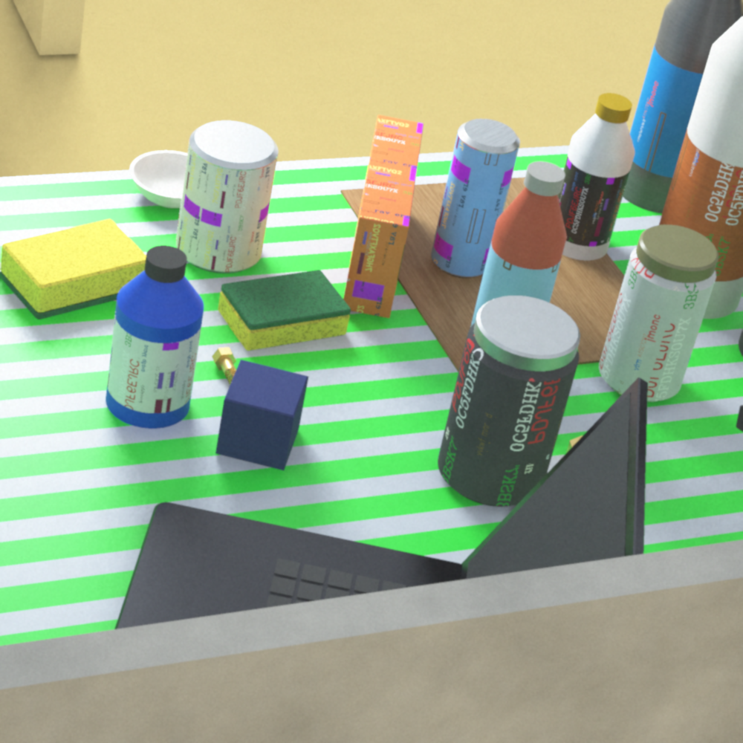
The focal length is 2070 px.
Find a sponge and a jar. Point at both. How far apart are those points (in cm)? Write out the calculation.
Sponge: at (283, 310), depth ≈ 167.6 cm
Jar: at (659, 310), depth ≈ 164.1 cm
Gap in the image plane ≈ 29.9 cm
Depth gap = 167.6 − 164.1 = 3.5 cm
Straight-line distance = √(gap in the image plane² + depth gap²) = √(29.9² + 3.5²) = 30.1 cm
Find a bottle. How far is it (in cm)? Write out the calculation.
Pixel: (596, 178)
Opposite edges: (572, 258), (617, 94)
Apparent size = √((617 − 572)² + (258 − 94)²) = 170 px
True size ≈ 15.4 cm
Distance = focal length × true size / apparent size = 2070 × 15.4 / 170 = 187.5 cm
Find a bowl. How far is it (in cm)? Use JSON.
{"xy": [160, 177], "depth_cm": 184.5}
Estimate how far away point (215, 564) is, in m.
1.444
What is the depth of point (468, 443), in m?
1.535
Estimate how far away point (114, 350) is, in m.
1.548
